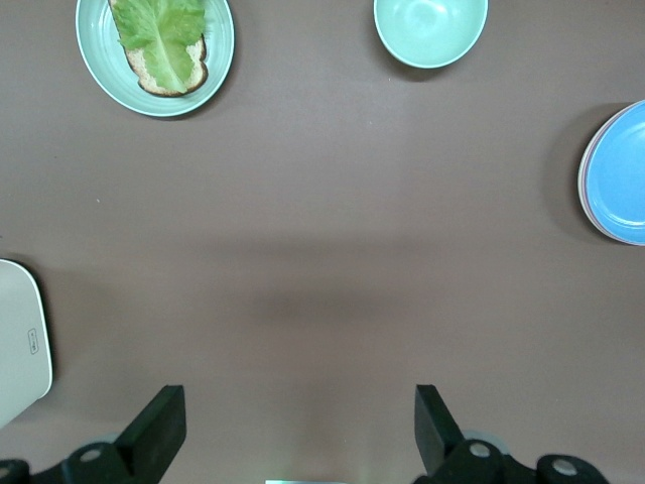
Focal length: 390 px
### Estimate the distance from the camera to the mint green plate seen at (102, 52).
Estimated at 50.6 centimetres.

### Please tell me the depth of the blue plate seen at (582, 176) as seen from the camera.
Depth: 53.3 centimetres.

